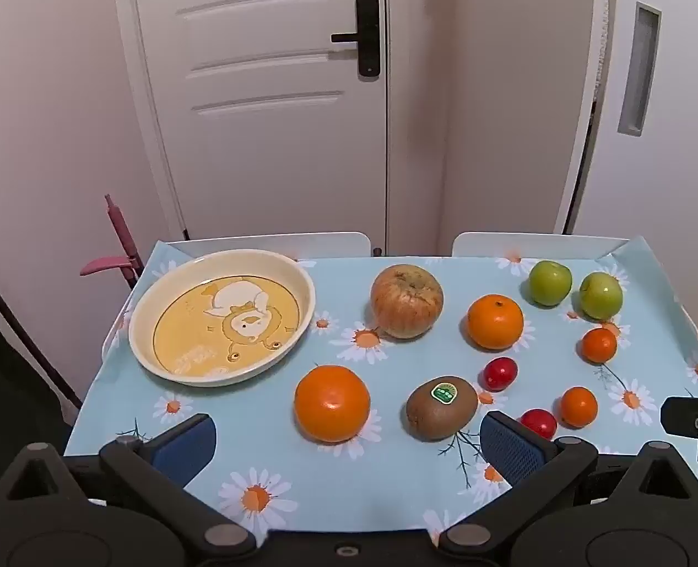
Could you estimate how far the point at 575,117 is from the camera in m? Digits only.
0.466
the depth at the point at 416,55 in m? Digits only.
1.101
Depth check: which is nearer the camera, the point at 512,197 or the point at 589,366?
point at 589,366
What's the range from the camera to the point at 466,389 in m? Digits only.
0.316
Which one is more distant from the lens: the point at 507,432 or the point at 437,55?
point at 437,55
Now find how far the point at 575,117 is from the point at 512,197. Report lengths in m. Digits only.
0.282
